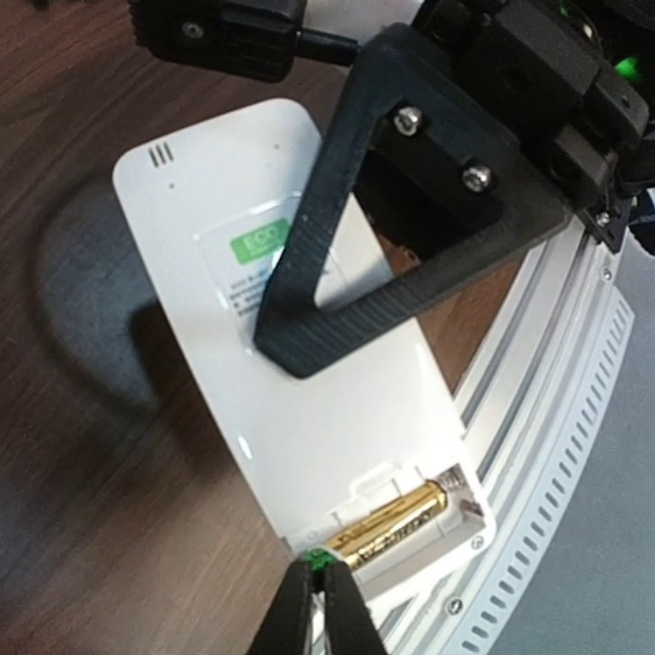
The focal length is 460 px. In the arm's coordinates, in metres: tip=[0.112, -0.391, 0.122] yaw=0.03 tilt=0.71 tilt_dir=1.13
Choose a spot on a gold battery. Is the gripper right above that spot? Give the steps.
Gold battery: at (389, 526)
Going straight down, the gripper lands at: (318, 578)
Error right in the picture ≈ 0.019 m
Error up in the picture ≈ 0.011 m
Picture right, in the arm's axes = (cos(yaw), sin(yaw)) = (cos(0.03), sin(0.03)) = (1.000, 0.030)
Picture up, in the arm's axes = (-sin(yaw), cos(yaw)) = (-0.030, 1.000)
Move = error right × picture right + error up × picture up = 0.019 × (1.000, 0.030) + 0.011 × (-0.030, 1.000) = (0.019, 0.012) m
Target = tip + move = (0.112, -0.391) + (0.019, 0.012) = (0.131, -0.379) m
Length of the move = √(0.019² + 0.012²) = 0.022 m
Lined up (within 0.02 m)? 0.022 ≥ 0.02, so no
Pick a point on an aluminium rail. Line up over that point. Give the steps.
Aluminium rail: at (576, 410)
Going straight down, the gripper lands at: (318, 578)
Error right in the picture ≈ 0.240 m
Error up in the picture ≈ 0.044 m
Picture right, in the arm's axes = (cos(yaw), sin(yaw)) = (cos(0.03), sin(0.03)) = (1.000, 0.030)
Picture up, in the arm's axes = (-sin(yaw), cos(yaw)) = (-0.030, 1.000)
Move = error right × picture right + error up × picture up = 0.240 × (1.000, 0.030) + 0.044 × (-0.030, 1.000) = (0.239, 0.051) m
Target = tip + move = (0.112, -0.391) + (0.239, 0.051) = (0.351, -0.340) m
Length of the move = √(0.239² + 0.051²) = 0.244 m
Lined up already (within 0.02 m)? 0.244 ≥ 0.02, so no
